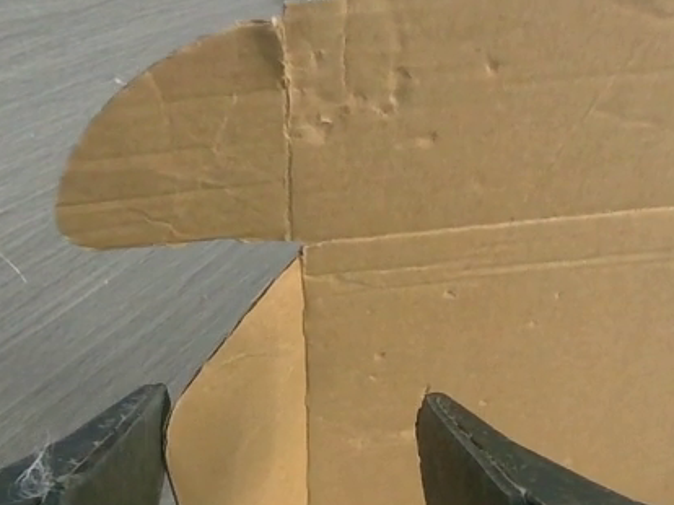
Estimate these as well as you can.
Looking at the image, is the paper box at (x=544, y=188) situated on the gripper's left or right?
A. left
B. right
=> B
how far forward must the claw go to be level with the paper box at (x=544, y=188)
A. 2.7 inches
B. 0.3 inches
C. 0.7 inches
D. 1.4 inches
=> D
